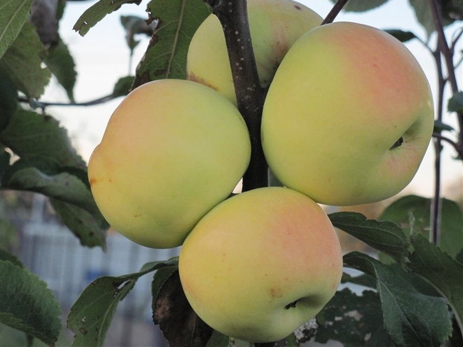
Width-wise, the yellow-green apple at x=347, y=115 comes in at 74 mm.
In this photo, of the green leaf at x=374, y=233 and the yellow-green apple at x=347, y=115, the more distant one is the green leaf.
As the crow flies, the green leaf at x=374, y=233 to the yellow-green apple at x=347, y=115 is 83 mm.
